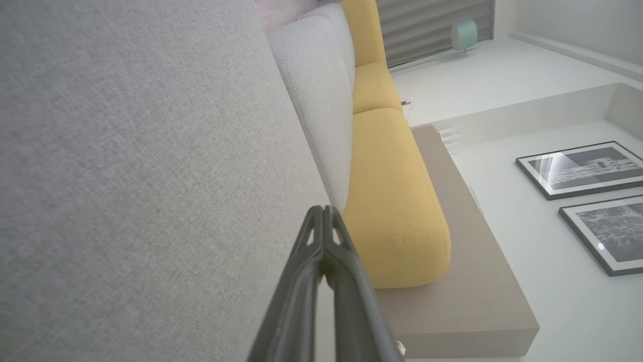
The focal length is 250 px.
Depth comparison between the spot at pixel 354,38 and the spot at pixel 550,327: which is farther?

The spot at pixel 354,38.

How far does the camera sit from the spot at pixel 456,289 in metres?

Approx. 0.893 m.

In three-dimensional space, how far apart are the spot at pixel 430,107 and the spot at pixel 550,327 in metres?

Approx. 1.741 m.

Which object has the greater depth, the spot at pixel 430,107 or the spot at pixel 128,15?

The spot at pixel 430,107.

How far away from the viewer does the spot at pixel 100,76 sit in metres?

Approx. 0.129 m.

